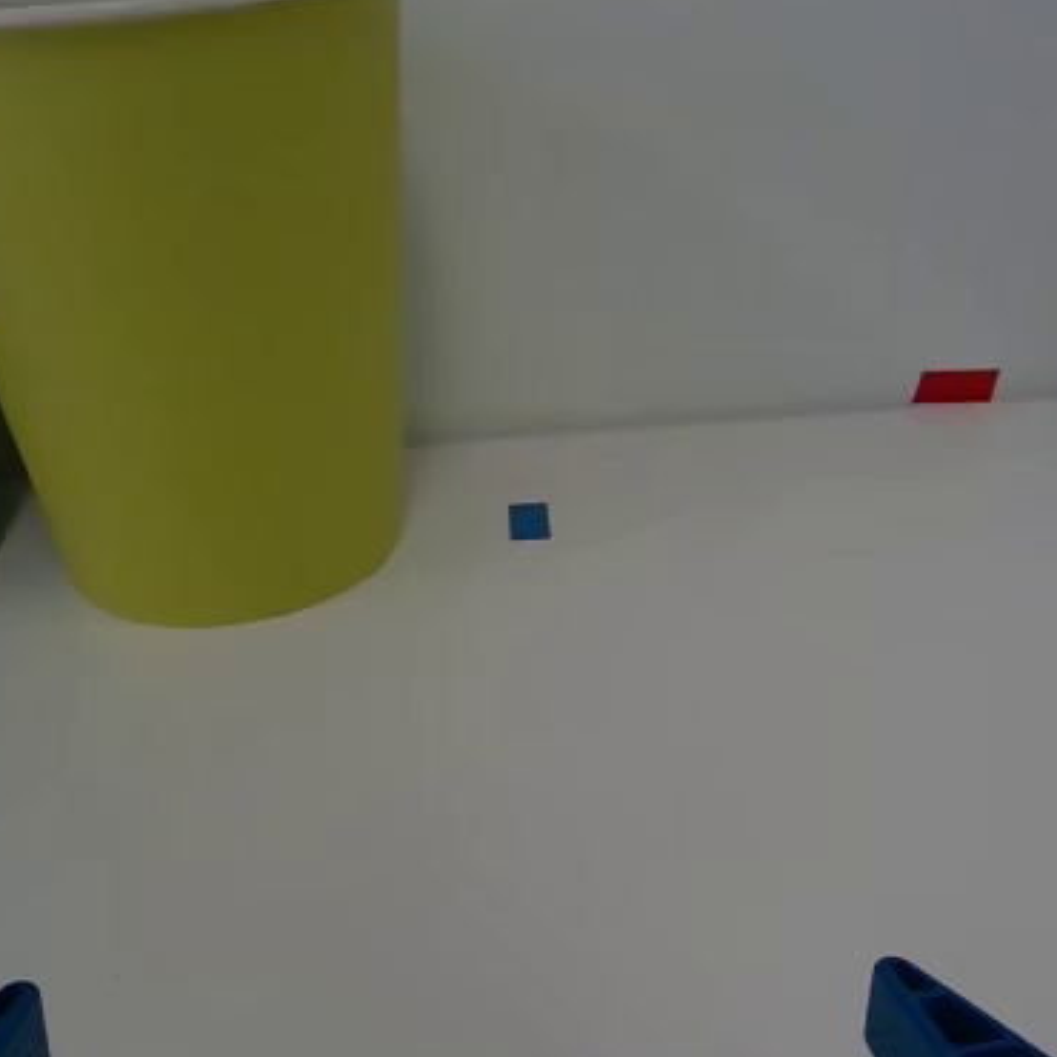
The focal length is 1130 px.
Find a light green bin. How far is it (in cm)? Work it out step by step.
Position in the image: (178, 292)
Edges: (114, 4), (160, 625)
Size in the image = √((160 - 114)² + (625 - 4)²) = 623 px
Actual size ≈ 23.4 cm
Depth = focal length · actual size / size in the image = 1130 · 23.4 / 623 = 42.4 cm
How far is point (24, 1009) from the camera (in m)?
0.153
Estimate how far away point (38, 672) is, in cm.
46.3
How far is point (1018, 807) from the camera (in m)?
0.338
